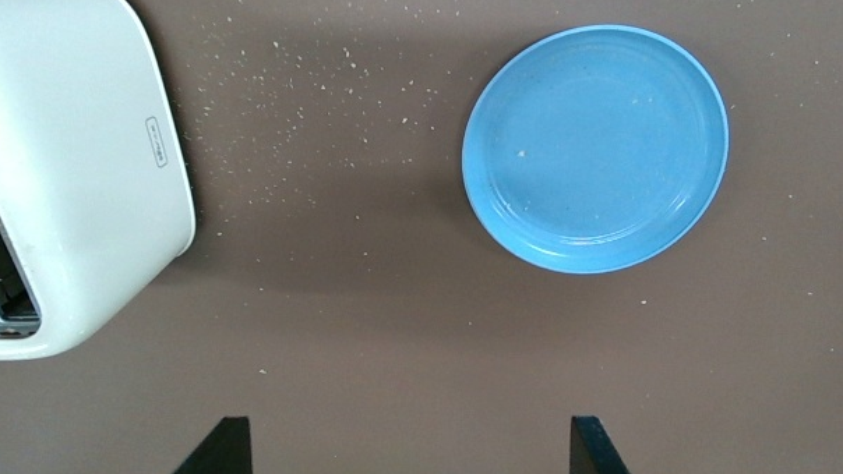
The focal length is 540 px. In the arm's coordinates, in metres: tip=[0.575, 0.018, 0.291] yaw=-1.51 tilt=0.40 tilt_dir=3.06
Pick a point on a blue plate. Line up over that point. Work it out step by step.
Blue plate: at (596, 158)
Spot straight below the gripper: (454, 126)
Offset right in the image ~ 0.113 m
Offset up in the image ~ -0.024 m
Image right, in the arm's axes = (cos(yaw), sin(yaw)) = (cos(-1.51), sin(-1.51)) = (0.061, -0.998)
Image up, in the arm's axes = (-sin(yaw), cos(yaw)) = (0.998, 0.061)
Move = offset right * image right + offset up * image up = 0.113 * (0.061, -0.998) + (-0.024) * (0.998, 0.061) = (-0.017, -0.114) m
New position = tip + move = (0.575, 0.018) + (-0.017, -0.114) = (0.558, -0.096) m
Length of the move = sqrt((-0.017)**2 + (-0.114)**2) = 0.115 m
Lined up already (within 0.02 m)? 0.115 >= 0.02, so no
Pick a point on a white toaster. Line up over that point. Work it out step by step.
White toaster: at (94, 193)
Spot straight below the gripper: (454, 126)
Offset right in the image ~ -0.218 m
Offset up in the image ~ -0.003 m
Image right, in the arm's axes = (cos(yaw), sin(yaw)) = (cos(-1.51), sin(-1.51)) = (0.061, -0.998)
Image up, in the arm's axes = (-sin(yaw), cos(yaw)) = (0.998, 0.061)
Move = offset right * image right + offset up * image up = -0.218 * (0.061, -0.998) + (-0.003) * (0.998, 0.061) = (-0.016, 0.217) m
New position = tip + move = (0.575, 0.018) + (-0.016, 0.217) = (0.559, 0.235) m
Length of the move = sqrt((-0.016)**2 + 0.217**2) = 0.218 m
Lined up already (within 0.02 m)? 0.218 >= 0.02, so no
